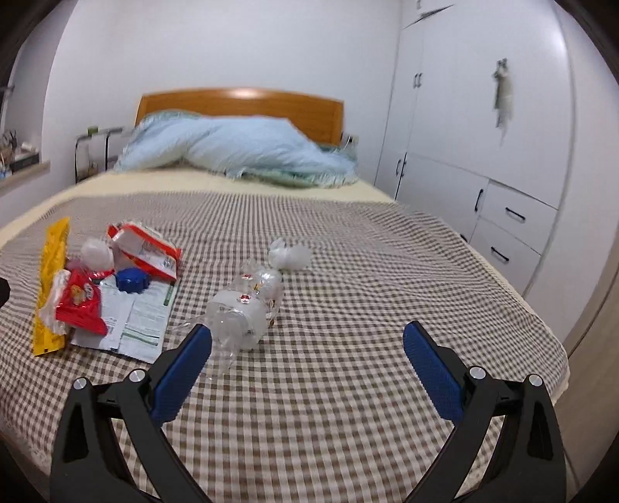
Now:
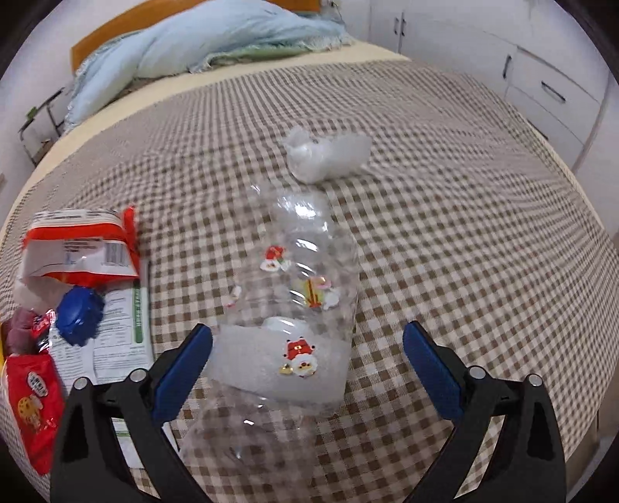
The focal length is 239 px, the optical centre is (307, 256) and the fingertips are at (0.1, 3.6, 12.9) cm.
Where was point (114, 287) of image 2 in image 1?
[159, 279]
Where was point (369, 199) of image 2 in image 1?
[304, 282]
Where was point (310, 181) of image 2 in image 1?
[276, 267]
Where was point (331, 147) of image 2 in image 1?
[291, 251]
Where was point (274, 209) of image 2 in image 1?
[254, 274]
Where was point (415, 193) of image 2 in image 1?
[333, 283]
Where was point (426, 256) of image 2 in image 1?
[327, 312]
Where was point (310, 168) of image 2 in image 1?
[278, 260]
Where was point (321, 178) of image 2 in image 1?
[282, 267]
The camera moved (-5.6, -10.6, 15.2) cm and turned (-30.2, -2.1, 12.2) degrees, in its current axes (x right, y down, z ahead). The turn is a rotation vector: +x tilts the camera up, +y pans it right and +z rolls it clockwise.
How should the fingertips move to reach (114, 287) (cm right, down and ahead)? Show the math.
Same point in image 1: (159, 279)
Lens distortion: too large to triangulate
Depth ≈ 14.6 cm
Right of the camera ≈ -15.8 cm
Down from the camera ≈ 2.5 cm
From the fingertips = (right, down, depth) - fingertips = (-15.8, 2.5, 14.6) - (0.1, 3.6, 12.9) = (-15.9, -1.1, 1.7) cm
Between the fingers? no
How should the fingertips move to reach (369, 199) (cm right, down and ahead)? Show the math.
Same point in image 1: (304, 282)
Lens distortion: small
With the camera's turn undone = (304, 282) rotated by (30.2, 2.1, -12.2) degrees = (305, 150)
Shift in x = 305 - 369 = -64 px
Pixels from centre = 305 - 307 = -2 px
Depth = (focal length × move right - pixels from centre × move ahead) / shift = (239 × (-5.6) - (-2) × 15.2) / (-64) = (-1338.4 - (-30.4)) / (-64) = -1308 / (-64) = 20.4 cm
Right of the camera ≈ 5.5 cm
Down from the camera ≈ -5.1 cm
From the fingertips = (right, down, depth) - fingertips = (5.5, -5.1, 20.4) - (0.1, 3.6, 12.9) = (5.4, -8.7, 7.5) cm
Between the fingers? no
